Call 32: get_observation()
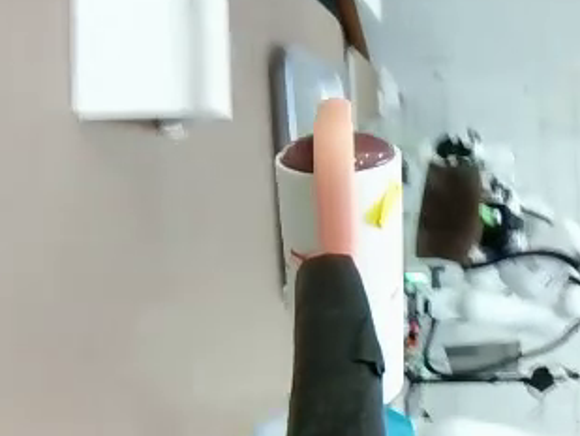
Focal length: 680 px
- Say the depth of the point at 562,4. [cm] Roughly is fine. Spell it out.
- three hundred fifty-four centimetres
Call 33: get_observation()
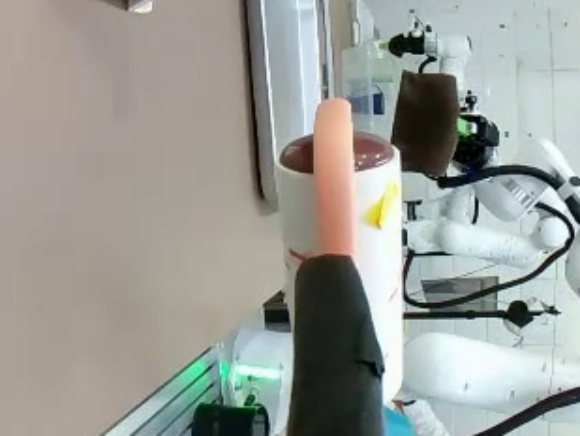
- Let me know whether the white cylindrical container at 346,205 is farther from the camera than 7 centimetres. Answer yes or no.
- yes
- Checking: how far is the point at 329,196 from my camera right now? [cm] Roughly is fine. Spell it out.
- eighteen centimetres
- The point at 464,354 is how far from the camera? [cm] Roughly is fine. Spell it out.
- one hundred two centimetres
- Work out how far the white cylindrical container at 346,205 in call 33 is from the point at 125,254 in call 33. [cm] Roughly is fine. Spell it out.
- thirty-nine centimetres
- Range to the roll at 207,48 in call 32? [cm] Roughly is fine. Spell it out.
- forty-eight centimetres
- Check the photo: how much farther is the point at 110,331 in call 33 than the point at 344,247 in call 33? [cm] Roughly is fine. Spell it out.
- thirty-four centimetres
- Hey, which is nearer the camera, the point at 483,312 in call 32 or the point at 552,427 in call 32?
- the point at 483,312 in call 32
